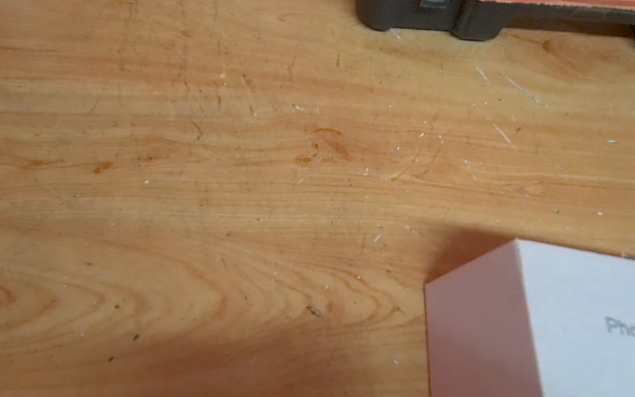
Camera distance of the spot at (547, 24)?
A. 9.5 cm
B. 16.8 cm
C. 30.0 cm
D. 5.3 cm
C
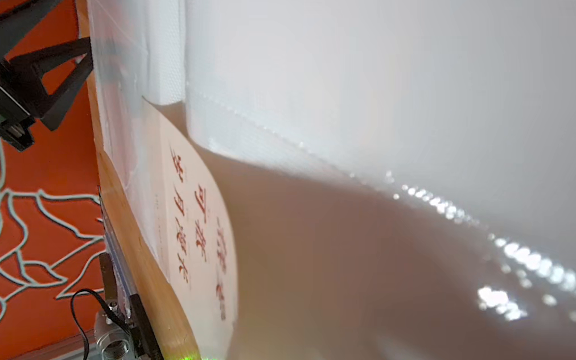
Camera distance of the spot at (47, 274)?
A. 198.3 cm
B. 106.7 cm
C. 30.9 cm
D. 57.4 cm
D
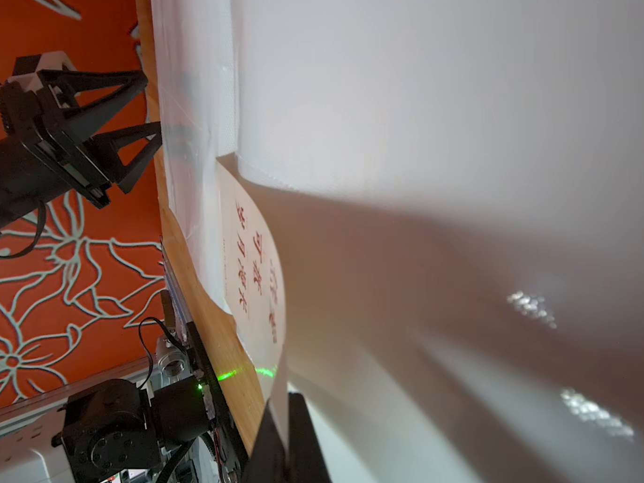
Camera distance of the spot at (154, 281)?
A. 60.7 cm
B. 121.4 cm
A
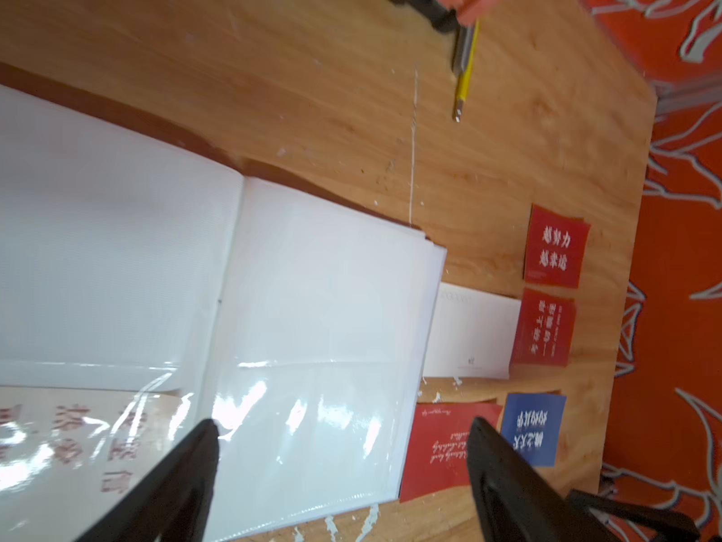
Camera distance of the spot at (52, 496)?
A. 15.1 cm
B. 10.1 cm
A
